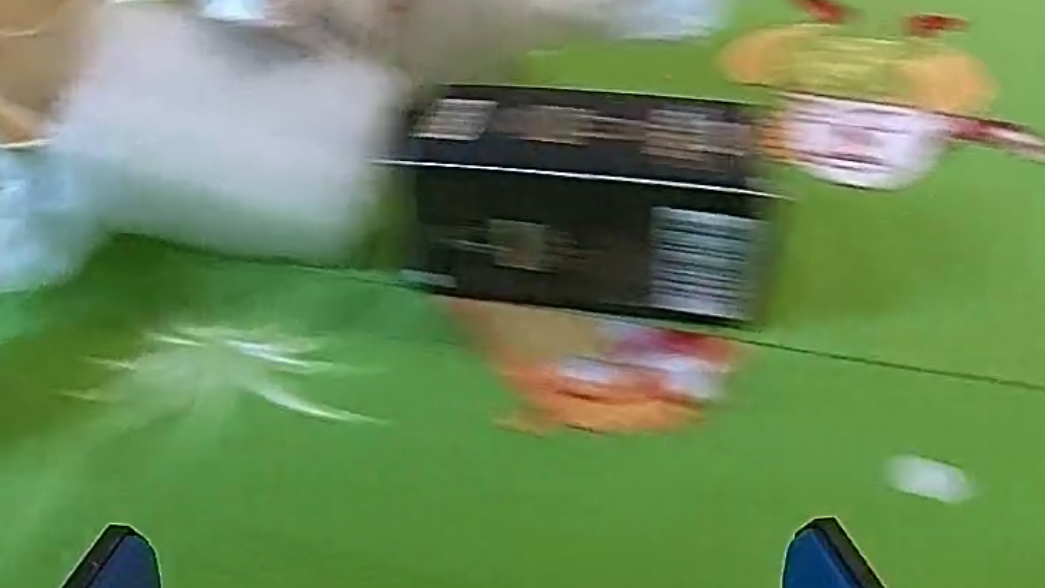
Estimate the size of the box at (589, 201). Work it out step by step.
Actual size ≈ 7.8 cm
Edge pixels: (410, 186), (773, 217)
Size in the image = sqrt((773 - 410)^2 + (217 - 186)^2) = 364 px
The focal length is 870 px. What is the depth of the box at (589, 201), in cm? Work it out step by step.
Depth = focal length * actual size / size in the image = 870 * 7.8 / 364 = 18.6 cm
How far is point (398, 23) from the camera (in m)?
0.24
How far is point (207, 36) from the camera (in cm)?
20.8
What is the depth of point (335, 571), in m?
0.16
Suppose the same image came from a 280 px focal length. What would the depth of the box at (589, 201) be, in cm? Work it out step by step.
Depth = focal length * actual size / size in the image = 280 * 7.8 / 364 = 6.0 cm
